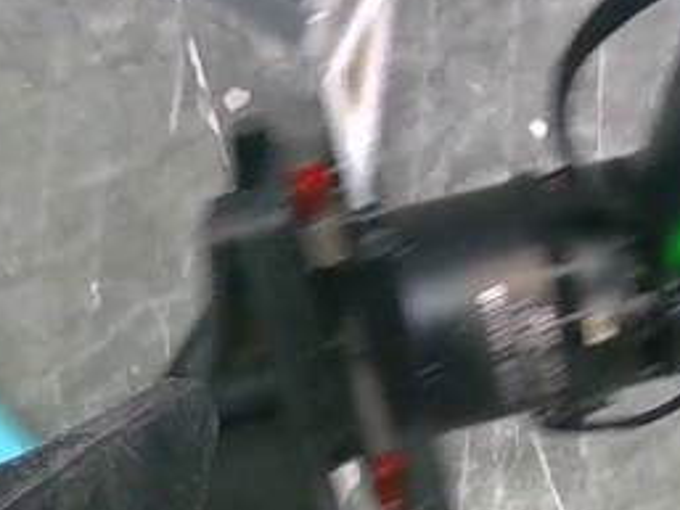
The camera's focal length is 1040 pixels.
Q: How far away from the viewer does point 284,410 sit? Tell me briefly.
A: The camera sees point 284,410 at a depth of 8.5 inches.
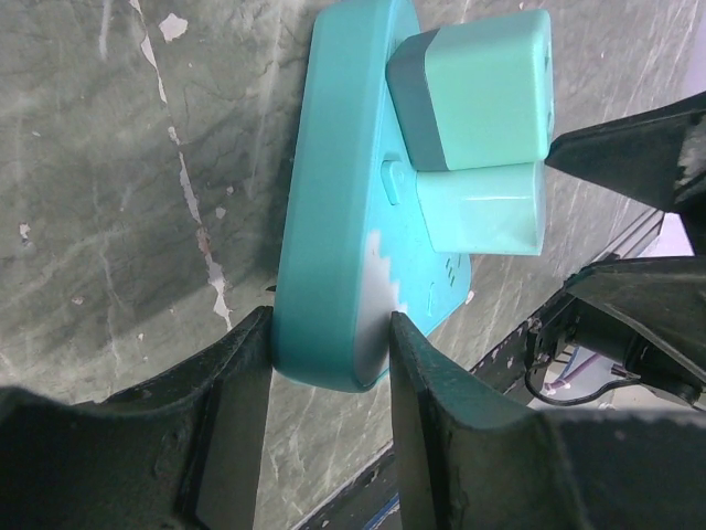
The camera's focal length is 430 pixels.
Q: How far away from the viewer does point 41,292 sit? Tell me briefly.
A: The camera sees point 41,292 at a depth of 5.0 inches.
